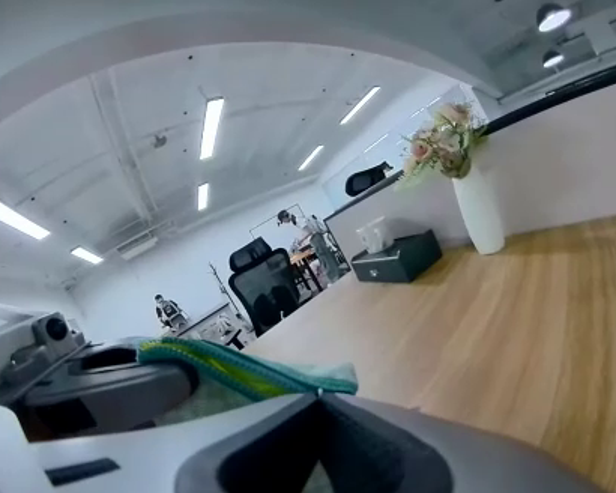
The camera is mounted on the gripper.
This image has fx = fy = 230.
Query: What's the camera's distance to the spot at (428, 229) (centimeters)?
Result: Roughly 59.7cm
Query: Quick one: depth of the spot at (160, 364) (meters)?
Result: Roughly 0.102m
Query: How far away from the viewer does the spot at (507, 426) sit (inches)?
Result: Roughly 4.3in
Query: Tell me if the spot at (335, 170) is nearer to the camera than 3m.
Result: No
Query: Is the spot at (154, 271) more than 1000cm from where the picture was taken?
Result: No
